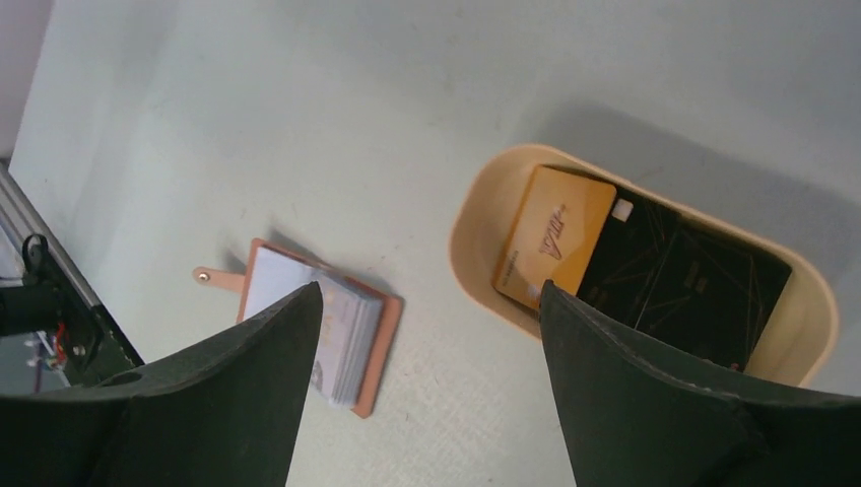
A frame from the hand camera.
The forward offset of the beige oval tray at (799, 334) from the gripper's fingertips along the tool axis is 0.015 metres.
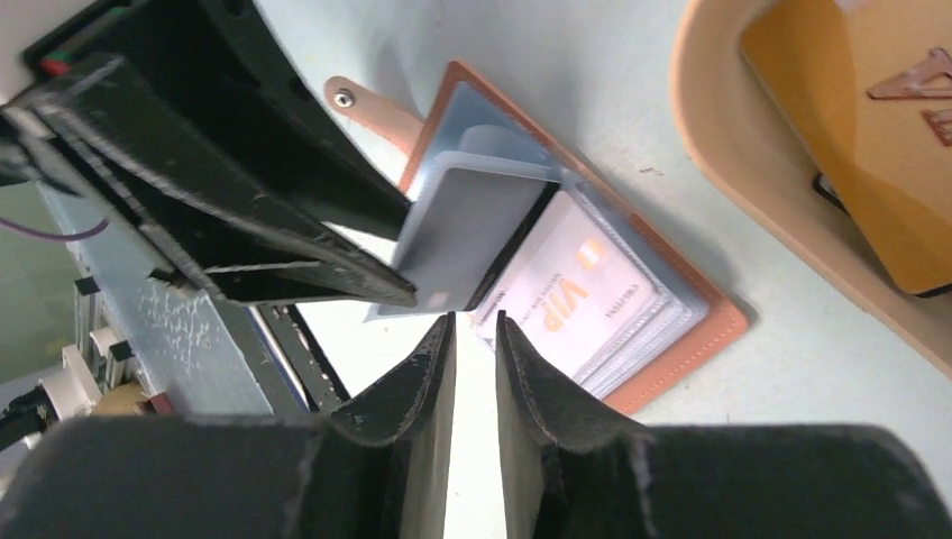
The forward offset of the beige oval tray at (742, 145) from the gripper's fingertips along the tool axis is 0.039 metres.
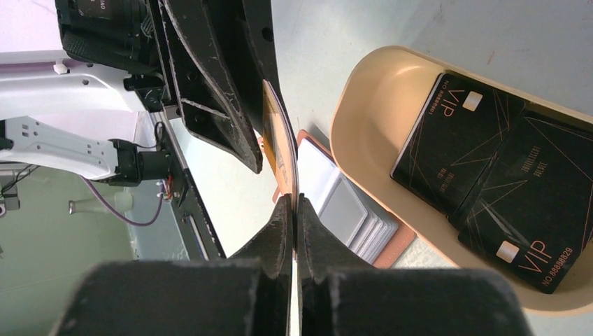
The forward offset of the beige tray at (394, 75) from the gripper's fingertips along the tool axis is 0.130 metres.
